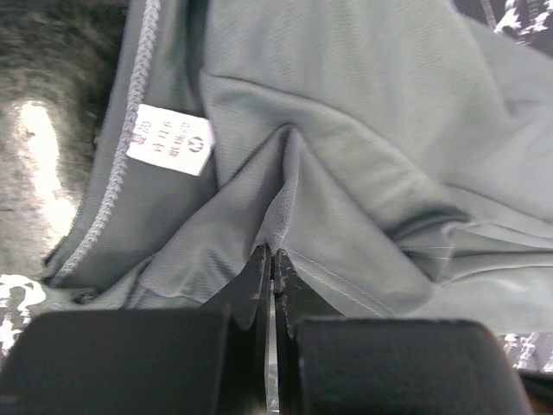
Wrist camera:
[request] In this image, would the white label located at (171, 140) be right or left of the grey cloth located at (383, 129)?
[reply] left
[request] Is the white label over 1.4 cm across? Write 1 for yes and 0 for no.
[reply] 1
